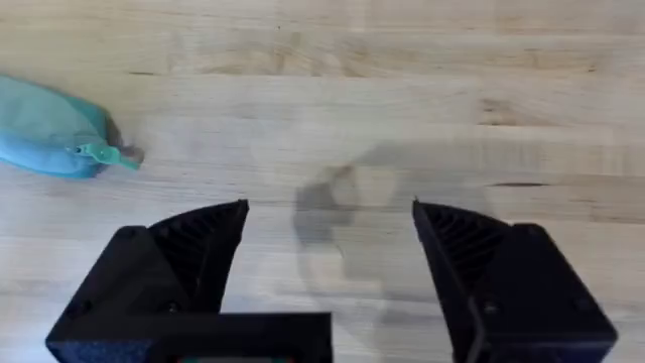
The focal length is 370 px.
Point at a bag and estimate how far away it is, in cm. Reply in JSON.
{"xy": [52, 124], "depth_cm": 33.0}
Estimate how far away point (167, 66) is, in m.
0.39
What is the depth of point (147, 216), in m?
0.39
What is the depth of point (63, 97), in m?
0.36
